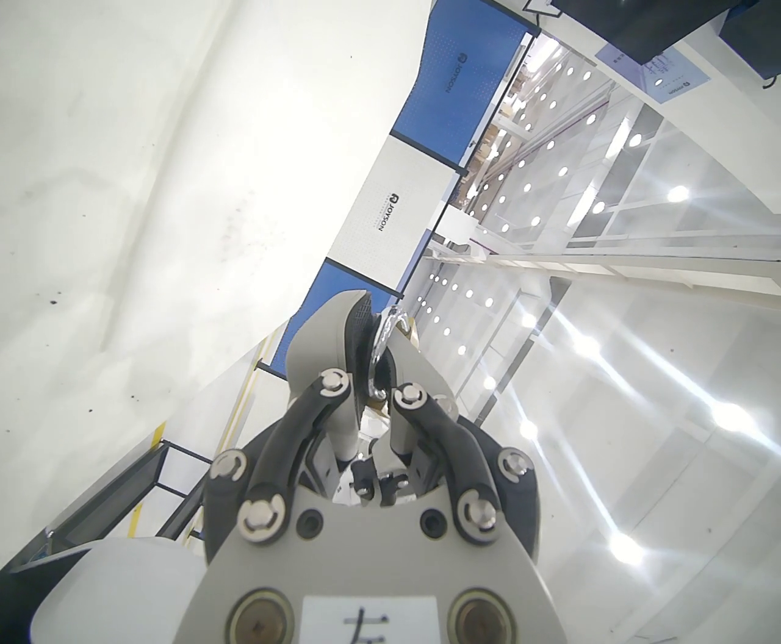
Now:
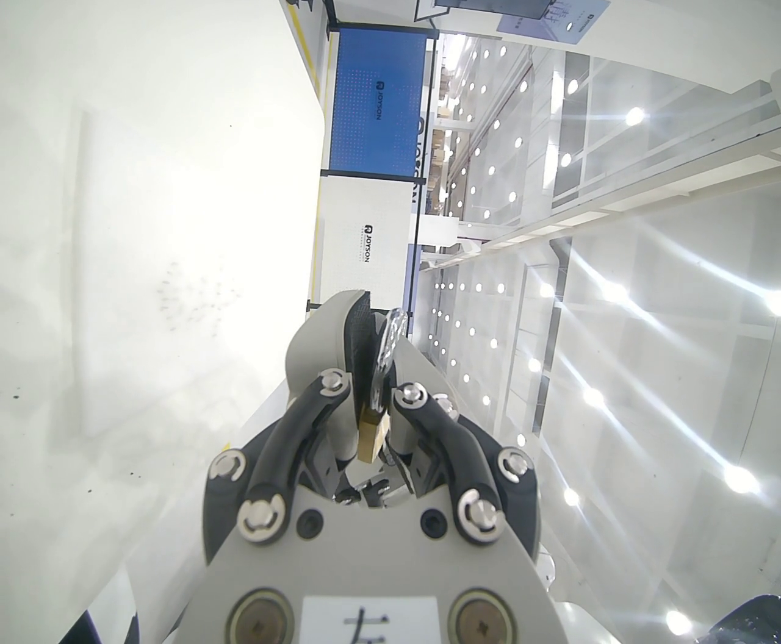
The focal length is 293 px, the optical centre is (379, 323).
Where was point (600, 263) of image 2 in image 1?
[585, 315]
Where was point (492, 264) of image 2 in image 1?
[491, 277]
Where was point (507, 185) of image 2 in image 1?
[536, 208]
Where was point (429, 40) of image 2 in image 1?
[528, 35]
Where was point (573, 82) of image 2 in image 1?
[638, 136]
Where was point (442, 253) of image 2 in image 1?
[449, 248]
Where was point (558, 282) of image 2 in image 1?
[542, 317]
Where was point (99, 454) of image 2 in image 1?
[114, 376]
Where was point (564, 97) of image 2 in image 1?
[623, 147]
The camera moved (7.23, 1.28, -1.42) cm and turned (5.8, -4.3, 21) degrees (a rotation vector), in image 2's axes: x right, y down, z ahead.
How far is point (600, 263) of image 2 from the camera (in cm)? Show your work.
Same point in image 1: (585, 315)
Lens distortion: small
Without the rotation = (585, 315) rotated by (-5.8, 4.3, -21) degrees = (605, 264)
Parallax in x = 605 − 600 = 5 px, too small to triangulate
Depth ≈ 640.9 cm
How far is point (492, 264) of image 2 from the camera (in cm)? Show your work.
Same point in image 1: (491, 277)
Lens distortion: small
Without the rotation = (491, 277) rotated by (-5.8, 4.3, -21) degrees = (495, 264)
Parallax in x = 495 − 492 = 3 px, too small to triangulate
Depth ≈ 874.0 cm
